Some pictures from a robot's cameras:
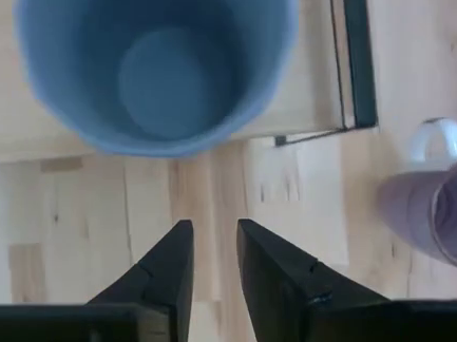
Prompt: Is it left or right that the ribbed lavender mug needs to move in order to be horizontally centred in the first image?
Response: left

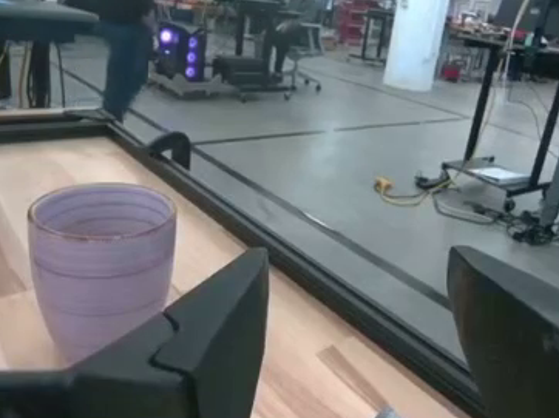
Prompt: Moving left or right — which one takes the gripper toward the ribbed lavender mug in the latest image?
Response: left

